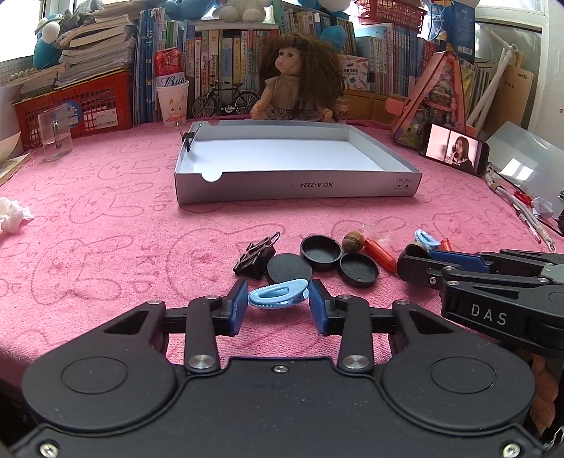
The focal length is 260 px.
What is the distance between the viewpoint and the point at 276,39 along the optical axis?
48.0 centimetres

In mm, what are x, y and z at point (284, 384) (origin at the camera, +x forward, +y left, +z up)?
(52, -1, -38)

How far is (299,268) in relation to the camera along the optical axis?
191 mm

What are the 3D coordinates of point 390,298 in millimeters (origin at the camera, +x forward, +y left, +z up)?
(181, -83, -58)

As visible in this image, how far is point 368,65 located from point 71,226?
740mm

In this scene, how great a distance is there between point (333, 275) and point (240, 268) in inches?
2.80

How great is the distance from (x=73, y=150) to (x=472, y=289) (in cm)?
64.3

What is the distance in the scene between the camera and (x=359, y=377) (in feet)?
0.177

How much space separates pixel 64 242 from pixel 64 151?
0.339 metres

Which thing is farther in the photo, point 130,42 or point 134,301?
point 130,42

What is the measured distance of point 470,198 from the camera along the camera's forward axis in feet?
1.137

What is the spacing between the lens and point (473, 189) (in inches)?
14.79

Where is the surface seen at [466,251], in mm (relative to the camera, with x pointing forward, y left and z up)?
(232, -201, -32)

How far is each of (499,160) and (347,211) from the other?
0.578 metres

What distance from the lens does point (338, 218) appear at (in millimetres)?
264

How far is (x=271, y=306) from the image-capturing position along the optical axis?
151 millimetres

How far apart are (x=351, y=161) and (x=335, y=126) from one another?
11.7 cm

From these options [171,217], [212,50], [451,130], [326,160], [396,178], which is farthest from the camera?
[212,50]

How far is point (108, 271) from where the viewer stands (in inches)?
6.92

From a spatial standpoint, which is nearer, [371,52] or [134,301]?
[134,301]

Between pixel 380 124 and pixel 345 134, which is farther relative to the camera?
pixel 380 124

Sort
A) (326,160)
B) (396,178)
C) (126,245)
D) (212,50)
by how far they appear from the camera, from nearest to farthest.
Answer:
(126,245)
(396,178)
(326,160)
(212,50)

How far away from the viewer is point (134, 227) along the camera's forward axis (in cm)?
22.4
